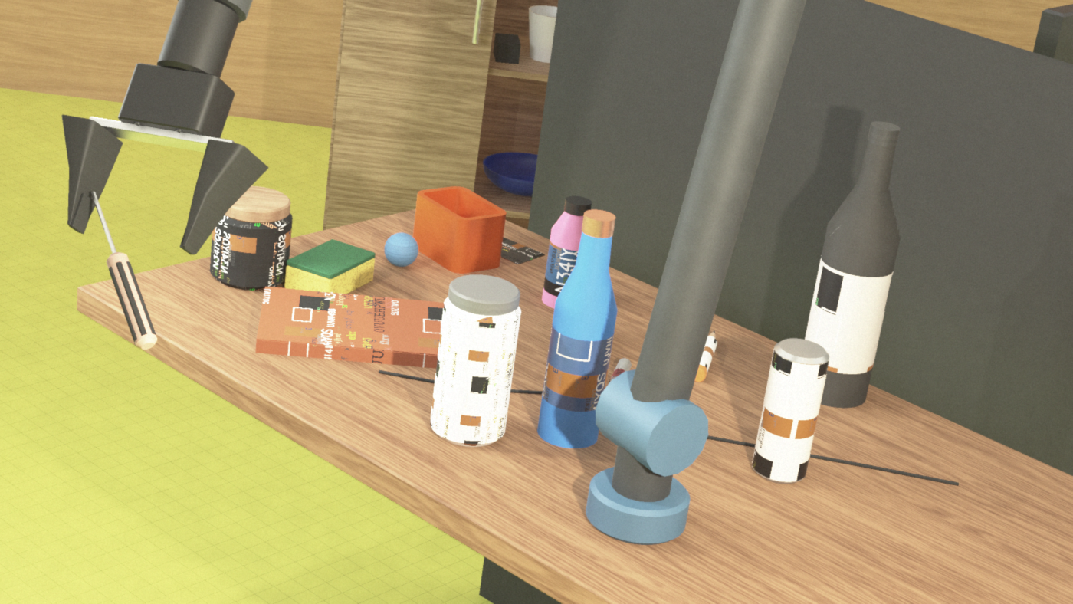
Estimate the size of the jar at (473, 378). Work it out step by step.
Physical span ≈ 16.3 cm
Endpoints: (466, 445), (486, 275)
Span in pixels = √((486 - 466)² + (445 - 275)²) = 171 px
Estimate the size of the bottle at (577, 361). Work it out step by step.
Physical span ≈ 23.7 cm
Endpoints: (565, 446), (600, 210)
Span in pixels = √((600 - 565)² + (446 - 210)²) = 239 px
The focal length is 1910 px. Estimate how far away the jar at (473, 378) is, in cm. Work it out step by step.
Depth = focal length × physical span / span in pixels = 1910 × 16.3 / 171 = 182.1 cm
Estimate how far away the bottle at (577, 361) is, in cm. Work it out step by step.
Depth = focal length × physical span / span in pixels = 1910 × 23.7 / 239 = 189.4 cm
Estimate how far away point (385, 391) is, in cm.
192.3
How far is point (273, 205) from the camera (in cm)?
209.7
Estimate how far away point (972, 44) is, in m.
2.098
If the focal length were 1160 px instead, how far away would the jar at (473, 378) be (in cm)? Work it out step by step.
Depth = focal length × physical span / span in pixels = 1160 × 16.3 / 171 = 110.6 cm
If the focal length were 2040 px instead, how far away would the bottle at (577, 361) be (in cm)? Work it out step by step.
Depth = focal length × physical span / span in pixels = 2040 × 23.7 / 239 = 202.3 cm
